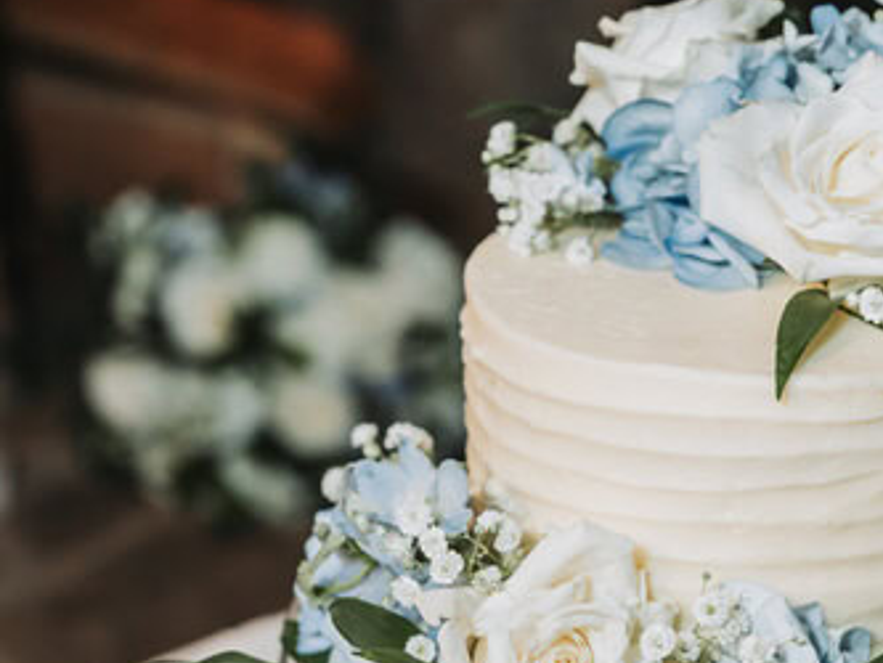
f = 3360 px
The offset in depth of the blurred floral arrangement in background at (263,340) relative to the white buttercream cake at (762,460) is 1.2 m.
From where the picture was taken, the spot at (306,245) is about 2.1 m away.
The spot at (205,415) and the spot at (481,645) differ in depth, and the closer of them is the spot at (481,645).
A string stretched from the white buttercream cake at (762,460) to the blurred floral arrangement in background at (263,340) would measure 1.3 m.
